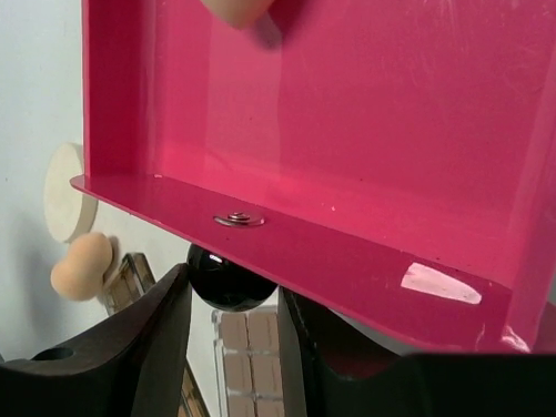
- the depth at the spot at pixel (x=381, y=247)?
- 4.6 inches
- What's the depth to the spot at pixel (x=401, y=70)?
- 4.5 inches
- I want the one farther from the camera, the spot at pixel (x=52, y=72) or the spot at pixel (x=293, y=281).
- the spot at pixel (x=52, y=72)
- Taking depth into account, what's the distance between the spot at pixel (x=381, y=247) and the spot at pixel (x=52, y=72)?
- 16.8 inches
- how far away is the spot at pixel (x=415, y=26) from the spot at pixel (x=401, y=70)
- 0.4 inches
